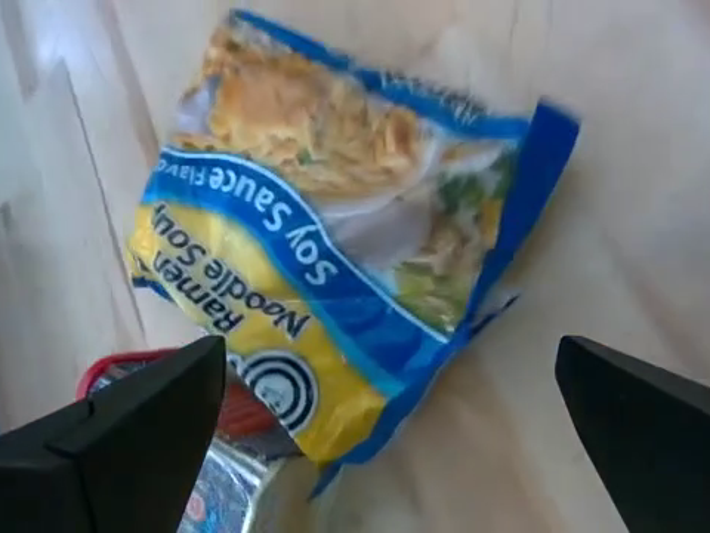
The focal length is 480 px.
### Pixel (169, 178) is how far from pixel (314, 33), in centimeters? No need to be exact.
8 cm or so.

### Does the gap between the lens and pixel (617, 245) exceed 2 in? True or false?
True

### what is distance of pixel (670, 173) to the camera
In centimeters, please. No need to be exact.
That's 12 cm.

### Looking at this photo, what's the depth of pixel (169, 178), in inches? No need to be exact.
Its depth is about 6 in.

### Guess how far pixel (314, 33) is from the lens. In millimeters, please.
Somewhere near 181 mm.

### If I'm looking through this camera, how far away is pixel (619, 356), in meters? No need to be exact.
0.09 m.

